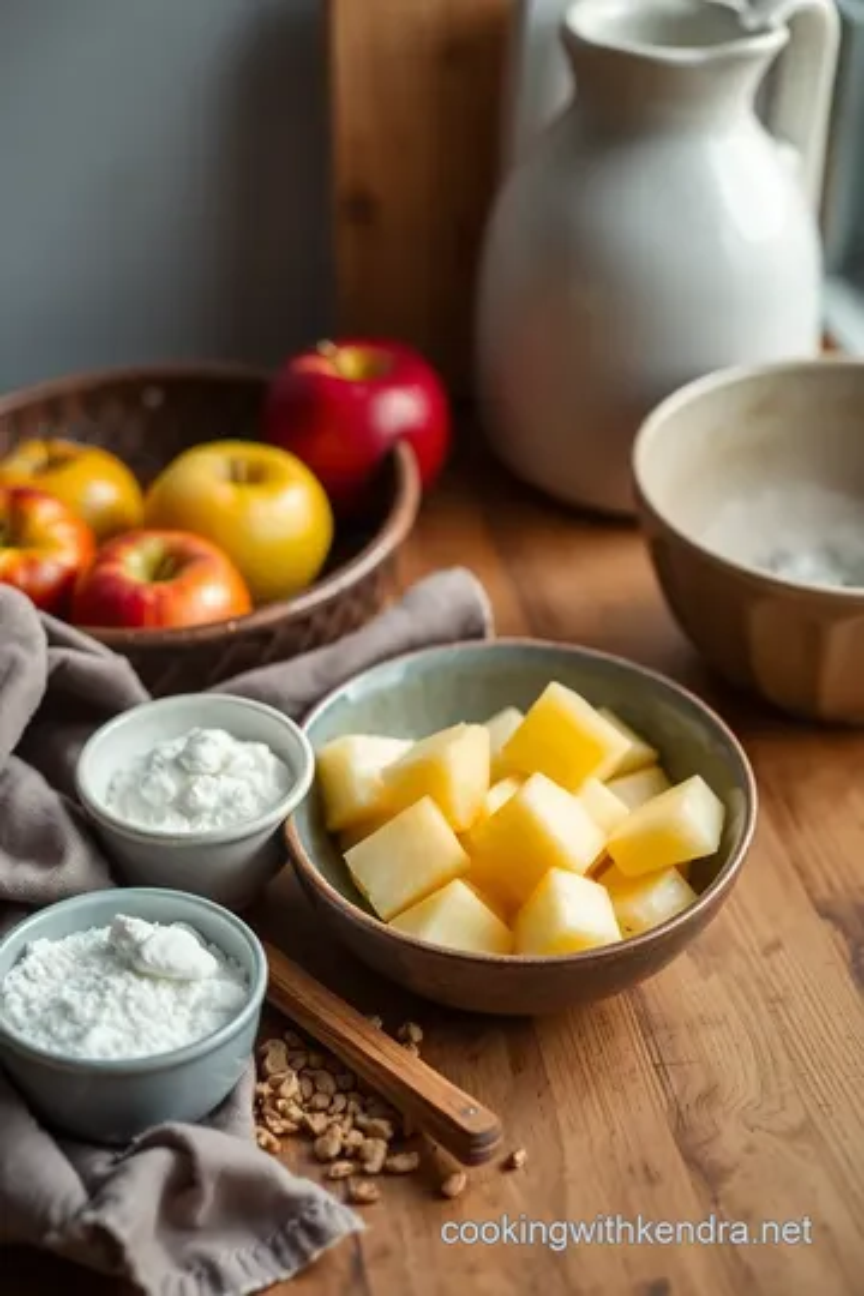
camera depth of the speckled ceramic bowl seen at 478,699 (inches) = 40.5
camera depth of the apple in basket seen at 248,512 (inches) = 42.9
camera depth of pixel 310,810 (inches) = 37.8
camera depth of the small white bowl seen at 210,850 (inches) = 36.2
